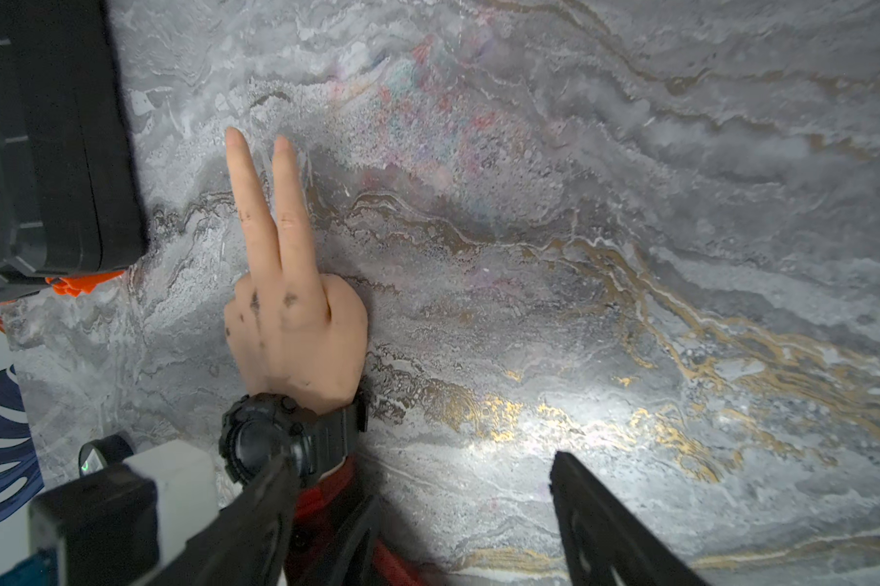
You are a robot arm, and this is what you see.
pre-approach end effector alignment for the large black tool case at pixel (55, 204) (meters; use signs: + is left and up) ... [+0.29, +0.03]
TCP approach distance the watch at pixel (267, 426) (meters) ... 0.06
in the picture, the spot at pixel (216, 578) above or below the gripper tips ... below
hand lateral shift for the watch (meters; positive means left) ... +0.09
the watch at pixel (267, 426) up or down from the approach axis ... down
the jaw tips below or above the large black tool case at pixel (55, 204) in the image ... below
